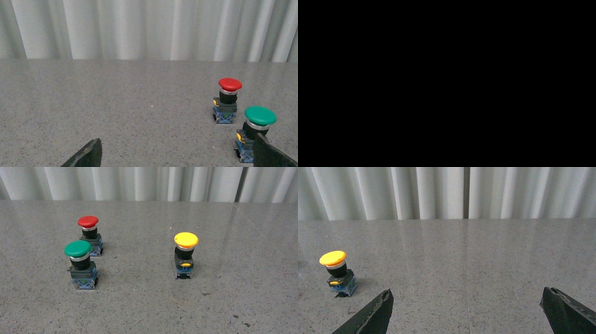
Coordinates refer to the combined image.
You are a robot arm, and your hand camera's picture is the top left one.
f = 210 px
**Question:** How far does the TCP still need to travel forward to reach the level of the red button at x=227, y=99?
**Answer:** 22.7 cm

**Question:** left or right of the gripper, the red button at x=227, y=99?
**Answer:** Right

